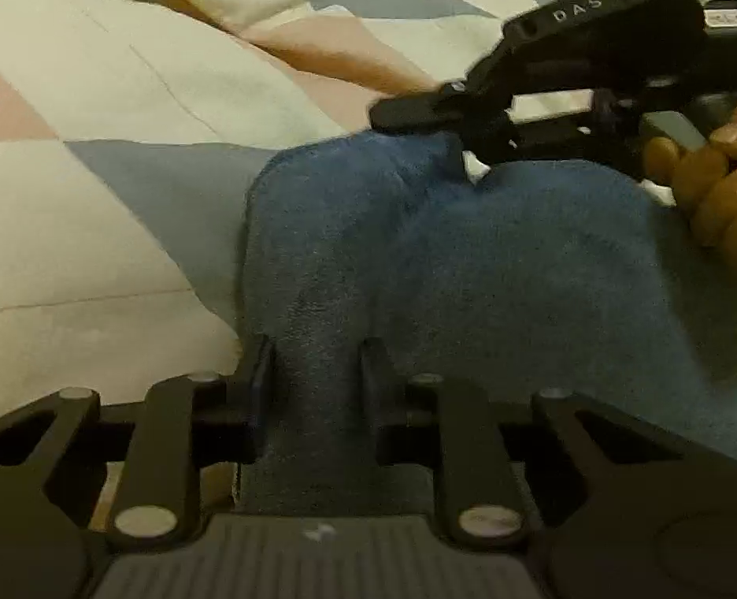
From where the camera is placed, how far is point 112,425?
9.2 centimetres

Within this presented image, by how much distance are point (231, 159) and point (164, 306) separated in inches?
2.86

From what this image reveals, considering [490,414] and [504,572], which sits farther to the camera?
[490,414]

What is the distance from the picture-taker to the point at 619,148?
0.825 feet

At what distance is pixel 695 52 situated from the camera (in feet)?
0.666

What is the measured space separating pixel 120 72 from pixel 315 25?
137mm

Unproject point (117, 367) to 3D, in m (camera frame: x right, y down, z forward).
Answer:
(-0.072, 0.021, 0.160)

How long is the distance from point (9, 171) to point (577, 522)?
7.15 inches

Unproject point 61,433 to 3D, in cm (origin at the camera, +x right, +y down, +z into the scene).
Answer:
(-4.6, 2.2, 8.0)

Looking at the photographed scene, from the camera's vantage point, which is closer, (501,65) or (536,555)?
(536,555)

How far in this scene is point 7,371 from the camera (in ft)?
0.454

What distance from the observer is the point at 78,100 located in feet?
0.626

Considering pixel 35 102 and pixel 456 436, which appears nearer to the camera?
pixel 456 436

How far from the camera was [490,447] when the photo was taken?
8.5 centimetres

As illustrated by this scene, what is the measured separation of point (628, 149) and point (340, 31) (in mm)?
176

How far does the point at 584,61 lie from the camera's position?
8.36 inches

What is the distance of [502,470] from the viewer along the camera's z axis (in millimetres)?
78

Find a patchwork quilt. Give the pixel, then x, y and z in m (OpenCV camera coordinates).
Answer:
(31, 40), at (-0.136, -0.101, 0.193)
